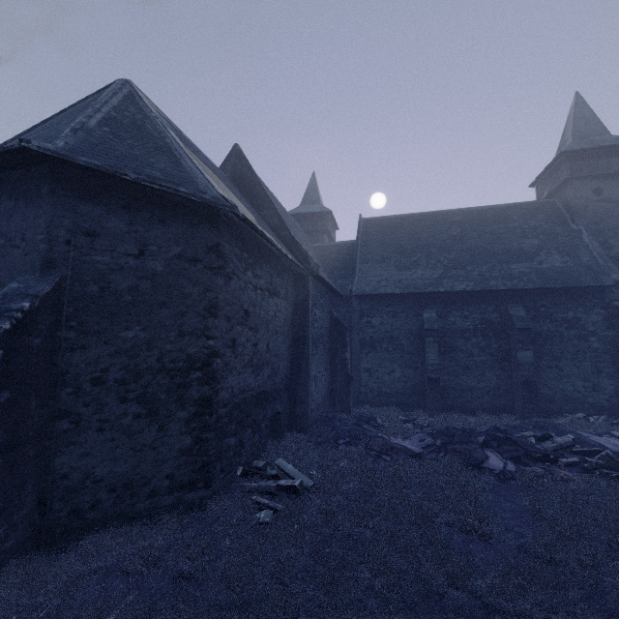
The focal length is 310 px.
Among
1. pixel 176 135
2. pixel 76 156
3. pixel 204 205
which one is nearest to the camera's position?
pixel 76 156

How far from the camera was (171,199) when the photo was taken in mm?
7145

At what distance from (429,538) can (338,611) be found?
2.69m

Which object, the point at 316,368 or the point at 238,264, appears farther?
the point at 316,368

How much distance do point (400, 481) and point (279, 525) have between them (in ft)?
13.3

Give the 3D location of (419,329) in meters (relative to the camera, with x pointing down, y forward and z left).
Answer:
(1.14, 17.78, -6.31)

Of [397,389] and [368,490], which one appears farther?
[397,389]

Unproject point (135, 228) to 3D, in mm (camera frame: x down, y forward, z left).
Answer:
(-1743, 6680, 3747)

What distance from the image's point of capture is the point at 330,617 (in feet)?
13.4

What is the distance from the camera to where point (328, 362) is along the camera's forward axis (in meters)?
16.4

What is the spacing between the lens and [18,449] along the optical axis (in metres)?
5.06

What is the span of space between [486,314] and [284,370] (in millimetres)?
11879

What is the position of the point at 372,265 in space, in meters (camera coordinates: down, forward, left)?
(-2.86, 20.14, -4.12)

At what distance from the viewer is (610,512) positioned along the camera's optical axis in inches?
254

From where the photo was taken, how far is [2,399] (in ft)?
15.6

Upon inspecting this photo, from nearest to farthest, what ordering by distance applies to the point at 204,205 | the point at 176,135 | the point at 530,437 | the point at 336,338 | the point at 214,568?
the point at 214,568
the point at 204,205
the point at 176,135
the point at 530,437
the point at 336,338

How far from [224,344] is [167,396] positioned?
68.4 inches

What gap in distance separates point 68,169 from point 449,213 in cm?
2142

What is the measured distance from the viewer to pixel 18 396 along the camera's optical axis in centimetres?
504

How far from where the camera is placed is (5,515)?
482cm

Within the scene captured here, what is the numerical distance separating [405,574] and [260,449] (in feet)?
19.0

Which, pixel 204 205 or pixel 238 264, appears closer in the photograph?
pixel 204 205

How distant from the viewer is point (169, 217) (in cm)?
708
